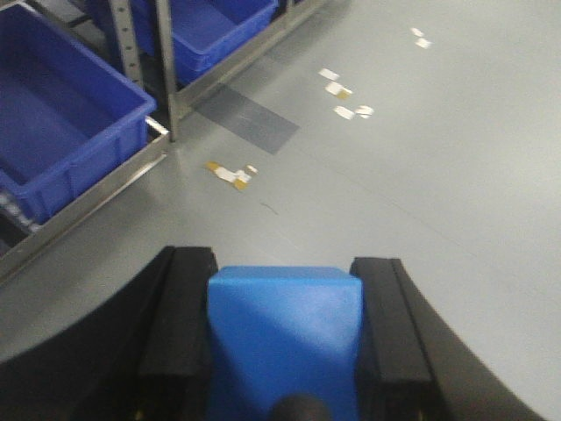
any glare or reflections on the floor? Yes, soft pale reflections
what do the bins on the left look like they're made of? Plastic
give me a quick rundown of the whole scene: Two black gripper fingers sit at the bottom edge with a bright blue object between them. Behind them is a smooth grey floor with a few worn pale and yellowish marks and a darker grey patch. Blue bins sit on a metal frame at the upper left.
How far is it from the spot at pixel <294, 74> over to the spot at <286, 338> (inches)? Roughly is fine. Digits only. 66
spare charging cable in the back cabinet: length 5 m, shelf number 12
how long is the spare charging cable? 5 m
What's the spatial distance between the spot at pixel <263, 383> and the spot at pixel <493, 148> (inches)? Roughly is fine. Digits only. 67
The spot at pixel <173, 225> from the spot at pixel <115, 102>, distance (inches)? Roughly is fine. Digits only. 15
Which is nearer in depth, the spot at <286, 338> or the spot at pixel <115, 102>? spot at <286, 338>
